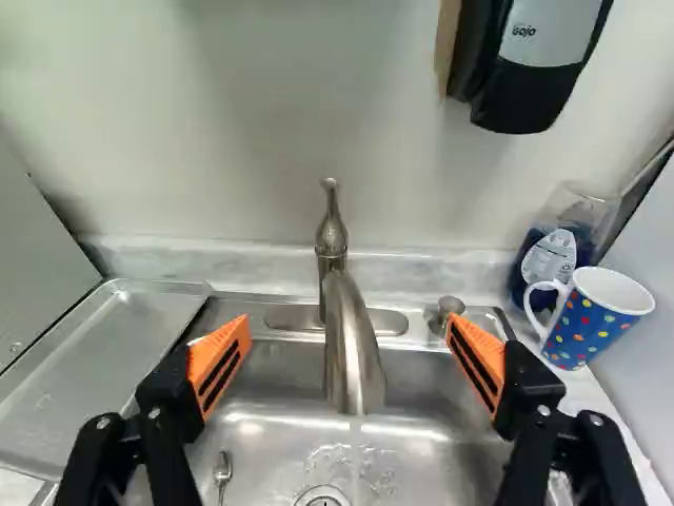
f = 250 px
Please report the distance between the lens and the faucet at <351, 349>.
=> The distance from the camera to the faucet at <351, 349> comes out to 7.7 inches.
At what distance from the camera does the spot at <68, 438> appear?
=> The spot at <68, 438> is at a depth of 12.2 inches.
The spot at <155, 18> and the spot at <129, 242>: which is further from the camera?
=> Comparing how far the spot at <155, 18> and the spot at <129, 242> are from the camera, the farther is the spot at <129, 242>.
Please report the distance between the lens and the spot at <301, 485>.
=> The camera sees the spot at <301, 485> at a depth of 17.5 inches.
